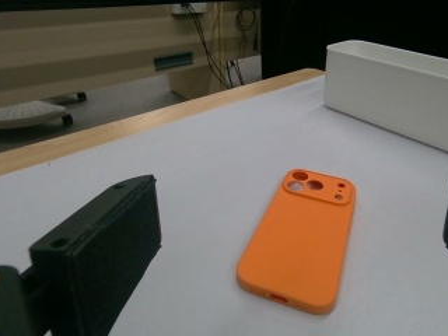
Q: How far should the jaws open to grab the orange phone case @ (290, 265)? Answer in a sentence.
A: A gripper closing on the orange phone case @ (290, 265) needs an opening of about 74 millimeters.
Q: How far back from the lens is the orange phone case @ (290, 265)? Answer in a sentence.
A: The estimated depth of the orange phone case @ (290, 265) from the camera is 228 millimeters.
